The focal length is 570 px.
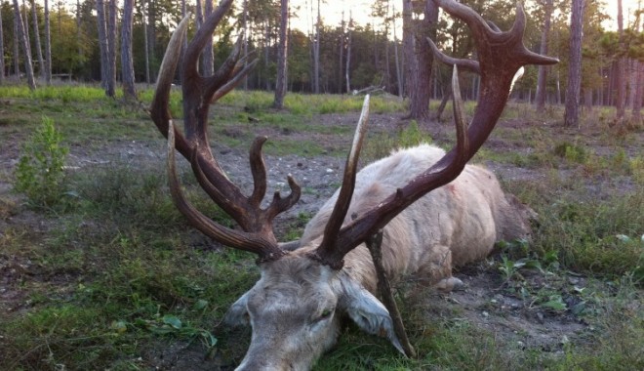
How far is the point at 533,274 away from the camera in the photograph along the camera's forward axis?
477 centimetres

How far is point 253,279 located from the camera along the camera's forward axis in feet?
13.7

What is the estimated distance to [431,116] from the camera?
18500 millimetres

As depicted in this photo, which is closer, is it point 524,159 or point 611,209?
point 611,209

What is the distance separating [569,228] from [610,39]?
46.2ft

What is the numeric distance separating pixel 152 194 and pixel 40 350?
8.43 ft

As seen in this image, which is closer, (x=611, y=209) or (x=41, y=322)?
(x=41, y=322)

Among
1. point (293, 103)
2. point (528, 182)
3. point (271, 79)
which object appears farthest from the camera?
point (271, 79)

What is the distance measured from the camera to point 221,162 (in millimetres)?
9023

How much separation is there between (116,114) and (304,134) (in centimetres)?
451

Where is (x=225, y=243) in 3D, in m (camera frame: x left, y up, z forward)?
(0.55, -0.33, 3.25)

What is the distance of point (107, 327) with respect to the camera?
11.1 feet

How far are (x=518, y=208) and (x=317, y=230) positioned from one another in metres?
2.91

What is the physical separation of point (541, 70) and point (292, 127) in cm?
1418

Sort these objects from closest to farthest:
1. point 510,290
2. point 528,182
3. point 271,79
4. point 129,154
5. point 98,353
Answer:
point 98,353 → point 510,290 → point 528,182 → point 129,154 → point 271,79

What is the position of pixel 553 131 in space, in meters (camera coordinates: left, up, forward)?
(-6.24, 1.46, 15.43)

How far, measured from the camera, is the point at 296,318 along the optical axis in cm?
295

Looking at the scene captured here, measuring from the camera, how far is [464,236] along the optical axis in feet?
15.9

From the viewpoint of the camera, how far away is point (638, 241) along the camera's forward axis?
16.1ft

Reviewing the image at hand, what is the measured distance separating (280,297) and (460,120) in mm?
1339

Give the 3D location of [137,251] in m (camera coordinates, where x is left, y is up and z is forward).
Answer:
(1.41, -0.50, 4.36)

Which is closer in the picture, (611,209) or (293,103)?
(611,209)

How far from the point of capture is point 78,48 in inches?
1614
